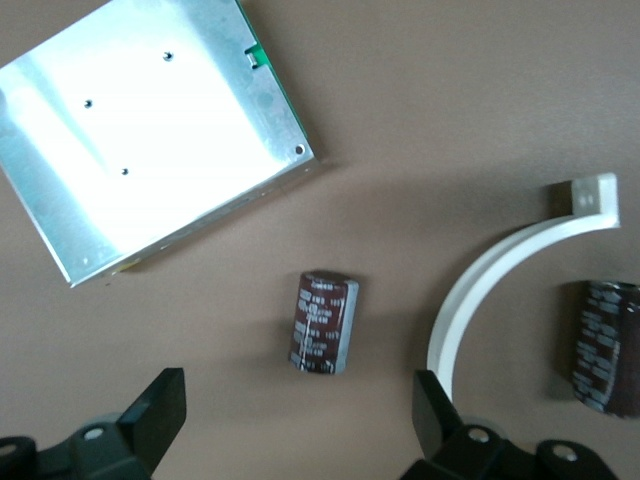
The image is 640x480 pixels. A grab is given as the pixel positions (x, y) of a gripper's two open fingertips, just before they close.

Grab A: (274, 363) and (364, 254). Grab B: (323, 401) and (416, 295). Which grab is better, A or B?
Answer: A

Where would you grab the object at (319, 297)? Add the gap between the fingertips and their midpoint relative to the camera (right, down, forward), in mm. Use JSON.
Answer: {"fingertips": [[276, 307], [372, 322]], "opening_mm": 52, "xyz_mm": [1, 38, 207]}

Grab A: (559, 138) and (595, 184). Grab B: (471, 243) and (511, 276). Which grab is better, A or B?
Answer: B

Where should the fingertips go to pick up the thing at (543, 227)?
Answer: [[468, 239], [511, 279]]

